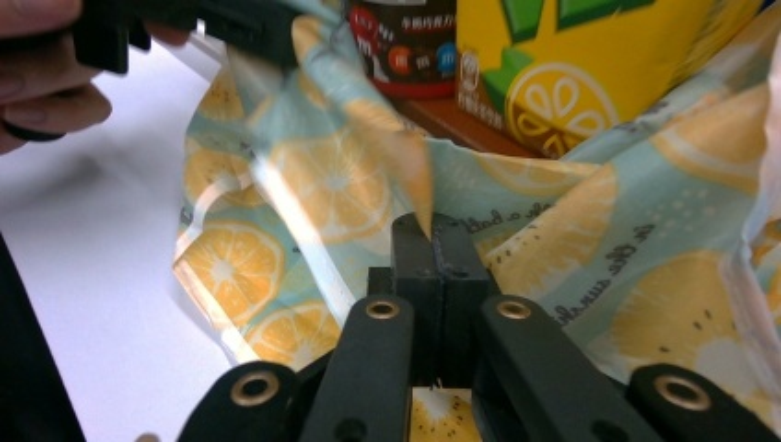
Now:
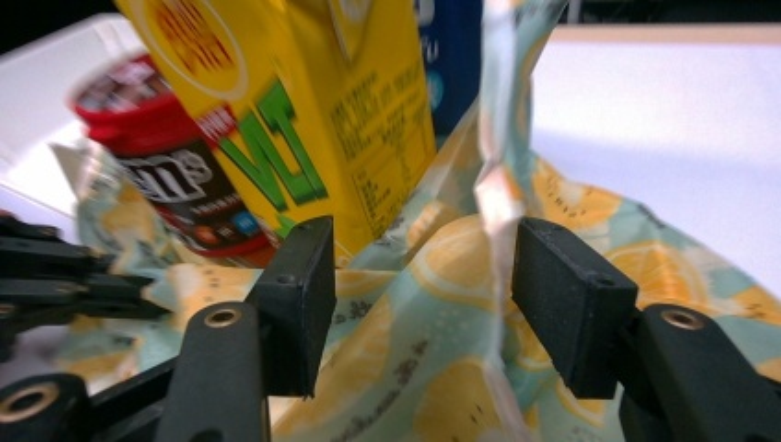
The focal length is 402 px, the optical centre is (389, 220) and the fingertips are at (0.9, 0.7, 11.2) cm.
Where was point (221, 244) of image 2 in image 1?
[410, 76]
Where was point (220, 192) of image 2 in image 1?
[441, 4]
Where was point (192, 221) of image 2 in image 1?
[393, 37]
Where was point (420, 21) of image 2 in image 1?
out of view
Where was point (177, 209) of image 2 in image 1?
[386, 14]
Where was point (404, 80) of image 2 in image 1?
out of view
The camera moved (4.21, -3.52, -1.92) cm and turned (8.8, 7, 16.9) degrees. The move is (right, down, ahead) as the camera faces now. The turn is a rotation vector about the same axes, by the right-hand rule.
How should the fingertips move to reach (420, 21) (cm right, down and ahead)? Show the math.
Match in image 1: out of view, so can't triangulate
Depth ≈ 13.7 cm
Right of the camera = (x − centre x) × depth / focal length = (420 − 389) × 13.7 / 402 = 1.1 cm
Down from the camera = (y − centre y) × depth / focal length = (21 − 220) × 13.7 / 402 = -6.8 cm
From the fingertips = (right, down, depth) − fingertips = (1.1, -6.8, 13.7) − (0.9, 0.7, 11.2) = (0.2, -7.5, 2.5) cm
Is that point where the fingertips would close? no
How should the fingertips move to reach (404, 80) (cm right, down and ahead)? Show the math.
Match in image 1: out of view, so can't triangulate
Depth ≈ 11.8 cm
Right of the camera = (x − centre x) × depth / focal length = (404 − 389) × 11.8 / 402 = 0.4 cm
Down from the camera = (y − centre y) × depth / focal length = (80 − 220) × 11.8 / 402 = -4.1 cm
From the fingertips = (right, down, depth) − fingertips = (0.4, -4.1, 11.8) − (0.9, 0.7, 11.2) = (-0.5, -4.8, 0.6) cm
Is that point where the fingertips would close? no
